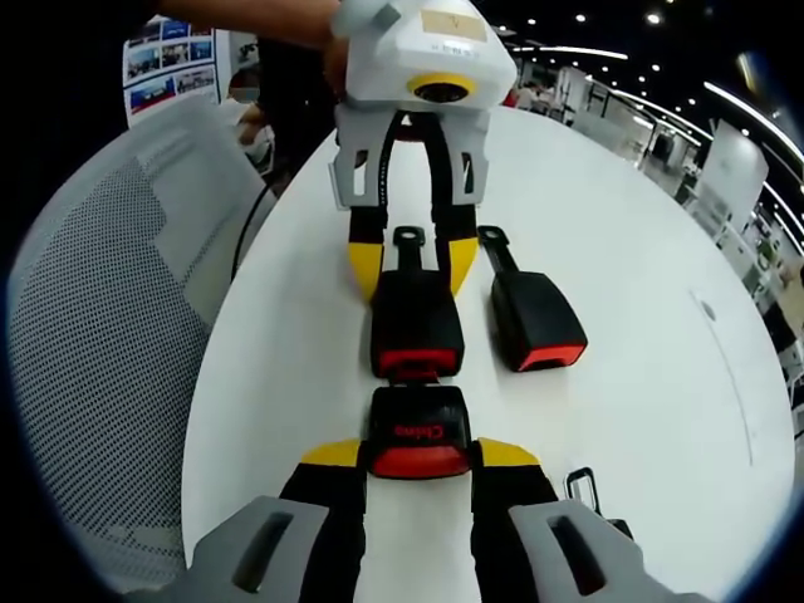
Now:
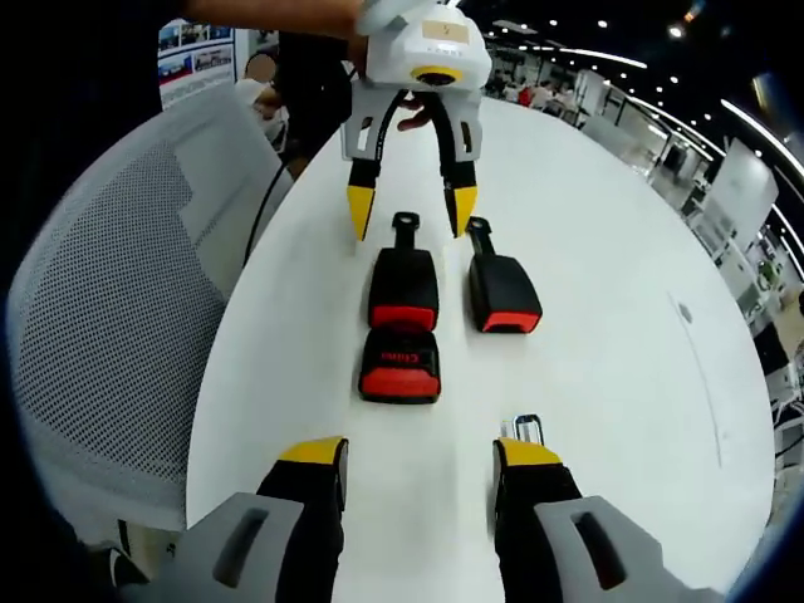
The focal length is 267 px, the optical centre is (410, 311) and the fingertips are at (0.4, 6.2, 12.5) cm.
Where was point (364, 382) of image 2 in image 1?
[377, 461]
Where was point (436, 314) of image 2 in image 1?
[460, 357]
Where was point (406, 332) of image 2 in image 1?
[422, 378]
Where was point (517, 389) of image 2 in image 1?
[563, 435]
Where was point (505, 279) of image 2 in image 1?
[540, 305]
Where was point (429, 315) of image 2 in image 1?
[450, 358]
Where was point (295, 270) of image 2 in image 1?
[287, 307]
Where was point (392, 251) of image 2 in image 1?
[396, 275]
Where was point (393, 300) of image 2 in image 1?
[404, 342]
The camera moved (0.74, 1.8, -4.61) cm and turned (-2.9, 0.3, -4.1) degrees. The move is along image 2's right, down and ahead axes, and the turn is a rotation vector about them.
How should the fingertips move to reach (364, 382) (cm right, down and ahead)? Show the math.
In image 1: (377, 461)
Lens distortion: too large to triangulate
Depth ≈ 15.3 cm
Right of the camera = (x - centre x) * depth / focal length = (364 - 410) * 15.3 / 267 = -2.6 cm
Down from the camera = (y - centre y) * depth / focal length = (382 - 311) * 15.3 / 267 = 4.1 cm
Offset = (right, down, depth) - fingertips = (-2.6, 4.1, 15.3) - (0.4, 6.2, 12.5) = (-3.0, -2.1, 2.8) cm
Between the fingers? no
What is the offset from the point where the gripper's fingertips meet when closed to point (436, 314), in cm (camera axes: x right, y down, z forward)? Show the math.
In image 1: (460, 357)
Lens distortion: small
Without the rotation = (460, 357) rotated by (2.9, -0.3, 4.1) degrees = (455, 347)
Parallax in y = 347 - 314 = 33 px
Pixels from centre = 347 - 311 = 36 px
Depth = (focal length * move down - pixels from centre * move ahead) / parallax = (267 * 1.8 - 36 * (-4.61)) / 33 = (480.6 - (-165.96)) / 33 = 646.56 / 33 = 19.6 cm
Right of the camera = (x - centre x) * depth / focal length = (436 - 410) * 19.6 / 267 = 1.9 cm
Down from the camera = (y - centre y) * depth / focal length = (314 - 311) * 19.6 / 267 = 0.2 cm
Offset = (right, down, depth) - fingertips = (1.9, 0.2, 19.6) - (0.4, 6.2, 12.5) = (1.5, -6.0, 7.1) cm
Between the fingers? no
